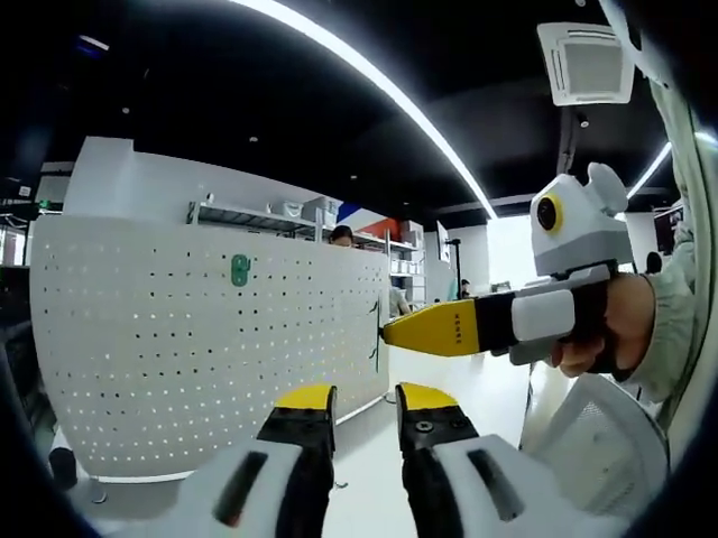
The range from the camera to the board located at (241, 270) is three hundred four millimetres.
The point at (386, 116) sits two thousand one hundred eighty-four millimetres from the camera.
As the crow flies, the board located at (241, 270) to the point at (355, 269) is two hundred forty-four millimetres.
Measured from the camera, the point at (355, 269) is four hundred ninety-three millimetres away.
